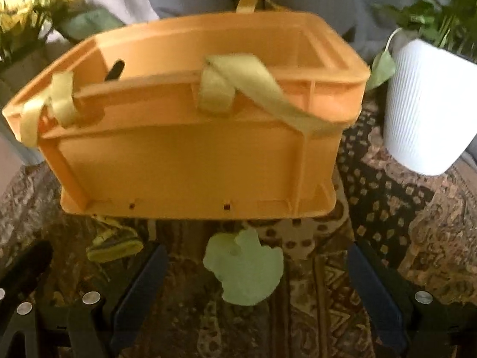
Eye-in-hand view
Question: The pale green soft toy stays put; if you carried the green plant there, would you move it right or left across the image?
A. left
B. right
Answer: A

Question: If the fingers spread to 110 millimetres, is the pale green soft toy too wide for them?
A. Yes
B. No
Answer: B

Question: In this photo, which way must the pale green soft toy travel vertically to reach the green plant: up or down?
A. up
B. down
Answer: A

